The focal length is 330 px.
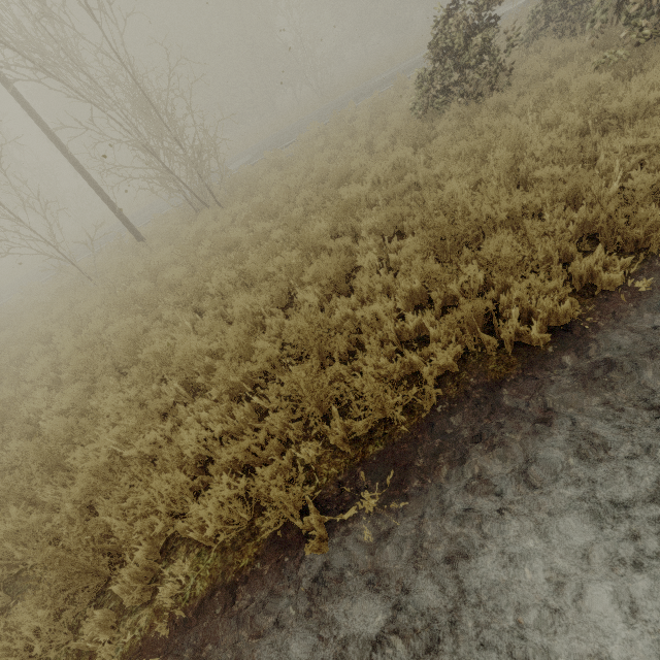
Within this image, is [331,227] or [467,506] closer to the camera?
[467,506]

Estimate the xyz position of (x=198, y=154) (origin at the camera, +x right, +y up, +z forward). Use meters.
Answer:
(-4.51, 6.03, 11.32)

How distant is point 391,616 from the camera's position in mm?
2416

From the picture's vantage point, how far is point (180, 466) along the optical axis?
12.8 ft

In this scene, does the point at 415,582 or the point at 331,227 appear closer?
the point at 415,582

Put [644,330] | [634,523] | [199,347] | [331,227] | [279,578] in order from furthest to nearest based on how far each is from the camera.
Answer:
1. [331,227]
2. [199,347]
3. [644,330]
4. [279,578]
5. [634,523]

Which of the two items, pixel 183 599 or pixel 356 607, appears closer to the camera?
pixel 356 607

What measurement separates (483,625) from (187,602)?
2.49 meters

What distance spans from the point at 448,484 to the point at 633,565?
1.20 m

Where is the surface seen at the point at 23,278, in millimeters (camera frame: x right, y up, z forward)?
(-20497, 3410, 22047)

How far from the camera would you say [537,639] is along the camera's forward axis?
2080 mm

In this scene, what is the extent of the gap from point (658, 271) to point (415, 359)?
266 cm

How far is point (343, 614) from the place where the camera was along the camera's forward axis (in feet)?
8.29

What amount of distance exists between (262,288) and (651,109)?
684cm

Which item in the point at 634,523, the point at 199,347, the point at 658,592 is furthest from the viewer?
the point at 199,347

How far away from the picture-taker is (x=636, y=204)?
391cm

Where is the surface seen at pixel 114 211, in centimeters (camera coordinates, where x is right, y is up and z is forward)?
(-807, 443, 1238)

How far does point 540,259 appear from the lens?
366 cm

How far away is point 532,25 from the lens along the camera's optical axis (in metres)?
10.2

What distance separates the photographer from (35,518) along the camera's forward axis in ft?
12.8

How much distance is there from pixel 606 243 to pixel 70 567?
6718 mm

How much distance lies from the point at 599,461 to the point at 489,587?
4.16 ft

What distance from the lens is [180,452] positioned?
394 centimetres
